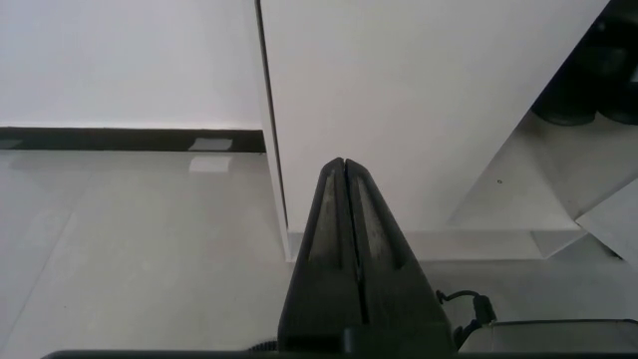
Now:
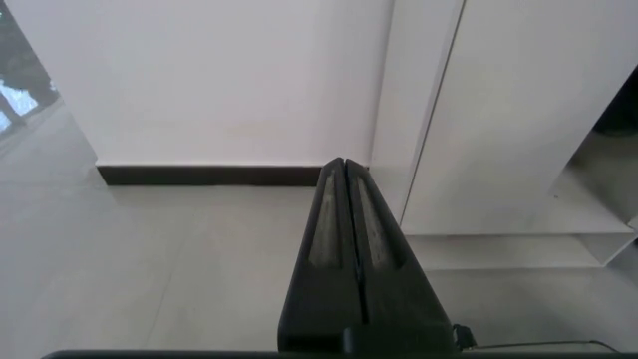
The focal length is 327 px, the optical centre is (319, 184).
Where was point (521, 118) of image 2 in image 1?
[413, 103]
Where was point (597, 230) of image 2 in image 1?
[536, 226]
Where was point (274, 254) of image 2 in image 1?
[165, 237]
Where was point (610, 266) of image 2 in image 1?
[552, 258]
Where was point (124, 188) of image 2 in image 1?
[1, 152]
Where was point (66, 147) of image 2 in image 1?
out of view
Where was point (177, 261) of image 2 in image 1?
[51, 244]
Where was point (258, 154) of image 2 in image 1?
[151, 114]
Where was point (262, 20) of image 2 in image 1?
out of view
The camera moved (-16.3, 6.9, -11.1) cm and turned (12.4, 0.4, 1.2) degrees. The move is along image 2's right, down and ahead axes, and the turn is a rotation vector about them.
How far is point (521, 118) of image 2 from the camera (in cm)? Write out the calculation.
In image 1: (413, 103)
Lens distortion: small
Without the rotation = (413, 103) rotated by (-12.4, -0.4, -1.2) degrees = (407, 174)
Shift in x = 407 - 521 = -114 px
Pixels from centre = 407 - 319 = 88 px
Depth = (focal length × move right - pixels from centre × move ahead) / shift = (327 × (-16.3) - 88 × (-11.1)) / (-114) = (-5330.1 - (-976.8)) / (-114) = -4353.3 / (-114) = 38.2 cm
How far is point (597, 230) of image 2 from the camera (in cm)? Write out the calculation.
In image 1: (536, 226)
Lens distortion: small
Without the rotation = (536, 226) rotated by (-12.4, -0.4, -1.2) degrees = (545, 296)
Shift in y = 296 - 230 = 66 px
Pixels from centre = 296 - 184 = 112 px
Depth = (focal length × move down - pixels from centre × move ahead) / shift = (327 × 6.9 - 112 × (-11.1)) / 66 = (2256.3 - (-1243.2)) / 66 = 3499.5 / 66 = 53.0 cm
